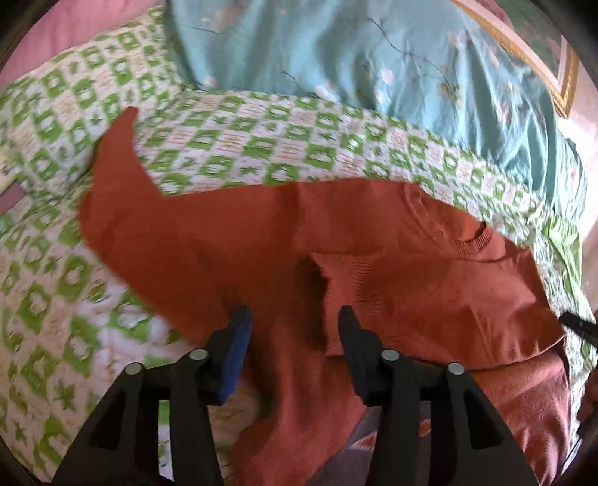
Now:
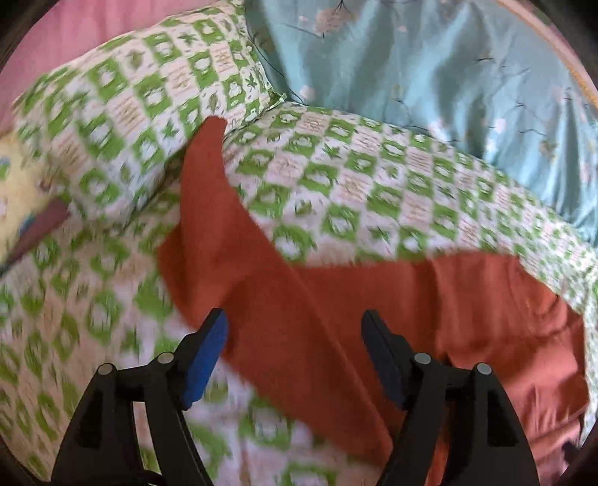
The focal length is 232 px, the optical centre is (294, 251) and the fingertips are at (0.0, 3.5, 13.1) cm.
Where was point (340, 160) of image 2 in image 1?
[225, 125]
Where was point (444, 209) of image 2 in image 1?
[320, 147]
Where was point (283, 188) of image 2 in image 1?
[174, 151]
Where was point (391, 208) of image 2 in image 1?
[264, 151]
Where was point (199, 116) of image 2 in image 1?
[118, 107]
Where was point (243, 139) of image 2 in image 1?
[153, 123]
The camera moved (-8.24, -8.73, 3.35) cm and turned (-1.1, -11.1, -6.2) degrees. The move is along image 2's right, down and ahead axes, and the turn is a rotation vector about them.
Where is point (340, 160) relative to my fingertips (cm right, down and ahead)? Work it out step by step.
Match in image 1: (225, 125)
Lens distortion: too large to triangulate
Estimated depth ≈ 28.1 cm
Right of the camera ≈ 6.1 cm
Down from the camera ≈ -11.9 cm
Offset = (right, down, depth) − fingertips = (6.1, -11.9, 28.1) − (0.0, 3.5, 13.1) = (6.1, -15.4, 15.0) cm
Between the fingers? no
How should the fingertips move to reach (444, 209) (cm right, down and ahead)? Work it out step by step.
Match in image 1: (320, 147)
Lens distortion: significant, but it mostly cancels in the depth
With the camera's turn undone = (320, 147) rotated by (1.1, 11.1, 6.2) degrees = (380, 143)
Shift in y = 143 − 209 = -66 px
Pixels from centre = 143 − 251 = -108 px
Depth = (focal length × move down − pixels from centre × move ahead) ÷ shift = (232 × (-8.73) − (-108) × 3.35) ÷ (-66) = (-2025.36 − (-361.8)) ÷ (-66) = -1663.56 ÷ (-66) = 25.2 cm
Right of the camera ≈ 19.5 cm
Down from the camera ≈ -5.6 cm
Offset = (right, down, depth) − fingertips = (19.5, -5.6, 25.2) − (0.0, 3.5, 13.1) = (19.5, -9.1, 12.1) cm
Between the fingers? no
